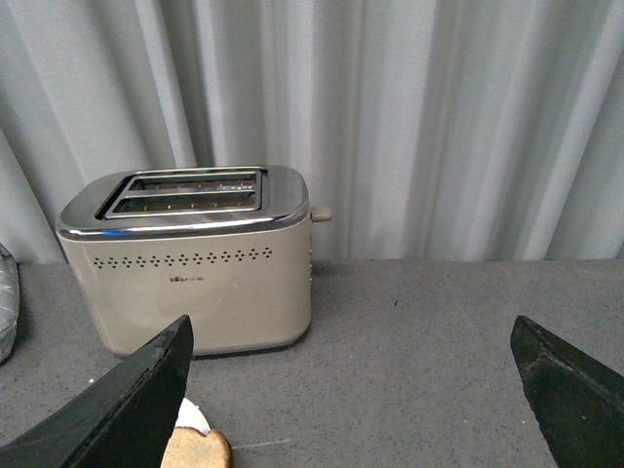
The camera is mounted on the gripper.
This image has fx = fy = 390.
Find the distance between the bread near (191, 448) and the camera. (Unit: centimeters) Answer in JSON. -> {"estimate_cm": 32.9}
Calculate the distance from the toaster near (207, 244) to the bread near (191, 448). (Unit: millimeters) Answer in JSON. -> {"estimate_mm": 178}
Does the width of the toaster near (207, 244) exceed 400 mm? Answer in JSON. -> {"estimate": false}
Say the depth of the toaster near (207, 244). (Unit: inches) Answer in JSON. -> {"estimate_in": 14.3}
